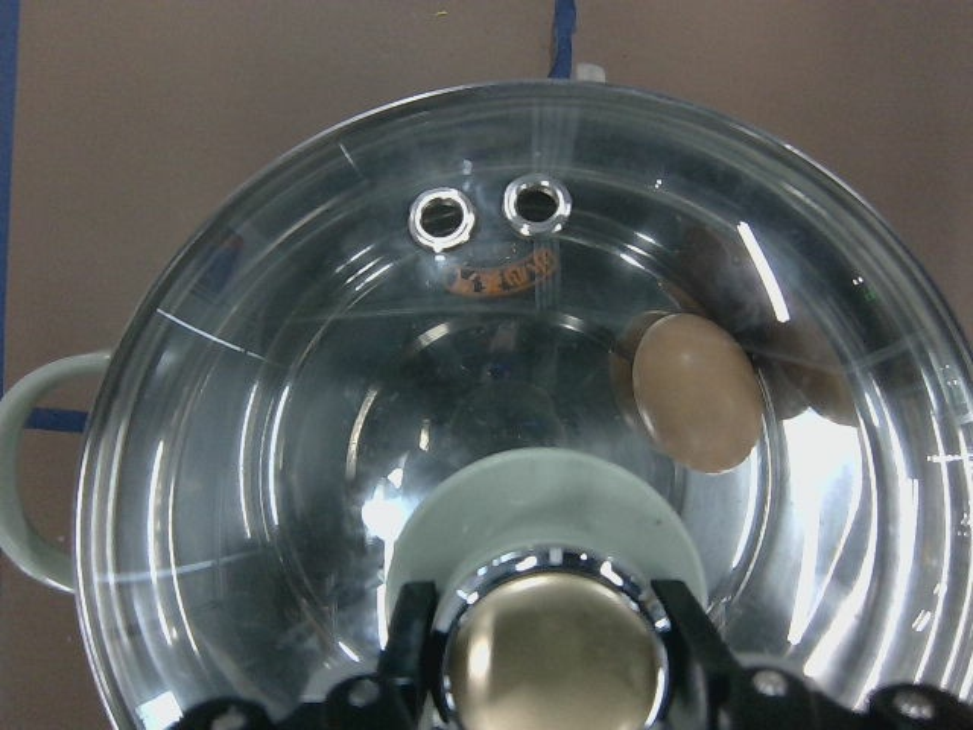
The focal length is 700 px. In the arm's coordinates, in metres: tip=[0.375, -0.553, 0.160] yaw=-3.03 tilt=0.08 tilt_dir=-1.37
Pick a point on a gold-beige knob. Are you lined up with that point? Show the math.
Gold-beige knob: pixel (555, 653)
Going straight down, the gripper lands at: (543, 624)
Gap right in the picture ≈ 0.001 m
Gap up in the picture ≈ 0.006 m, ignoring height (the point only appears below the landing spot because of the viewpoint)
Picture right, in the arm's axes = (cos(yaw), sin(yaw)) = (cos(-3.03), sin(-3.03)) = (-0.994, -0.111)
Picture up, in the arm's axes = (-sin(yaw), cos(yaw)) = (0.111, -0.994)
Move = gap right × picture right + gap up × picture up = 0.001 × (-0.994, -0.111) + 0.006 × (0.111, -0.994) = (0.000, -0.006) m
Target = tip + move = (0.375, -0.553) + (0.000, -0.006) = (0.375, -0.559) m
Length of the move = √(0.000² + (-0.006)²) = 0.006 m
Lined up (within 0.02 m)? 0.006 < 0.02, so yes
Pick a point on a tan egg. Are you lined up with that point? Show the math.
Tan egg: pixel (694, 380)
Going straight down, the gripper lands at: (543, 624)
Gap right in the picture ≈ 0.058 m
Gap up in the picture ≈ 0.051 m
Picture right, in the arm's axes = (cos(yaw), sin(yaw)) = (cos(-3.03), sin(-3.03)) = (-0.994, -0.111)
Picture up, in the arm's axes = (-sin(yaw), cos(yaw)) = (0.111, -0.994)
Move = gap right × picture right + gap up × picture up = 0.058 × (-0.994, -0.111) + 0.051 × (0.111, -0.994) = (-0.052, -0.057) m
Target = tip + move = (0.375, -0.553) + (-0.052, -0.057) = (0.323, -0.610) m
Length of the move = √((-0.052)² + (-0.057)²) = 0.077 m
Lined up (within 0.02 m)? 0.077 ≥ 0.02, so no
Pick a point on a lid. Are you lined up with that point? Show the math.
Lid: pixel (610, 274)
Going straight down, the gripper lands at: (543, 624)
Gap right in the picture ≈ 0.032 m
Gap up in the picture ≈ 0.090 m
Picture right, in the arm's axes = (cos(yaw), sin(yaw)) = (cos(-3.03), sin(-3.03)) = (-0.994, -0.111)
Picture up, in the arm's axes = (-sin(yaw), cos(yaw)) = (0.111, -0.994)
Move = gap right × picture right + gap up × picture up = 0.032 × (-0.994, -0.111) + 0.090 × (0.111, -0.994) = (-0.022, -0.093) m
Target = tip + move = (0.375, -0.553) + (-0.022, -0.093) = (0.353, -0.646) m
Length of the move = √((-0.022)² + (-0.093)²) = 0.096 m
Lined up (within 0.02 m)? 0.096 ≥ 0.02, so no
